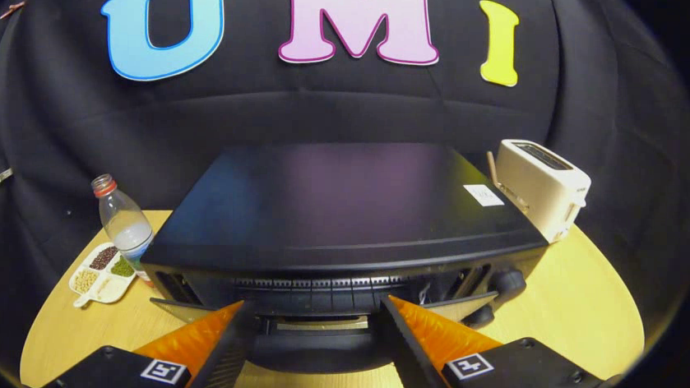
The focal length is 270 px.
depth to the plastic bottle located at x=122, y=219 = 23.3 centimeters
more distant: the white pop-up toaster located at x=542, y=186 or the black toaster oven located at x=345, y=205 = the white pop-up toaster
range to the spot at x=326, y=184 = 26.0 centimeters
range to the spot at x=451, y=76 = 58.1 centimeters
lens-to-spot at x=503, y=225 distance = 20.7 centimeters
